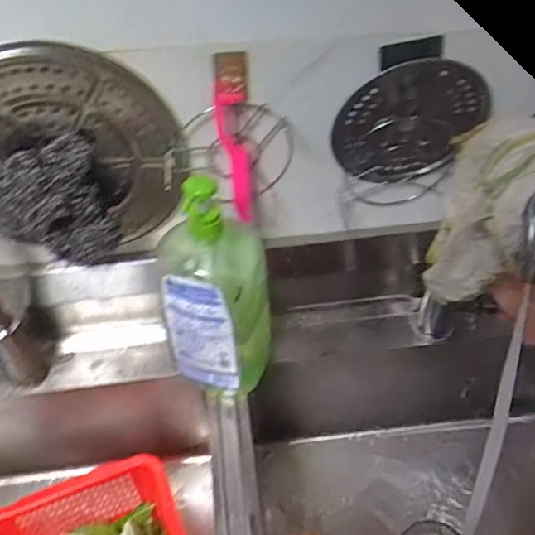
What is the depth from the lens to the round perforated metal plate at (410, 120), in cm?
58.4
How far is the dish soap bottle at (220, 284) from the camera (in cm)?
61.5
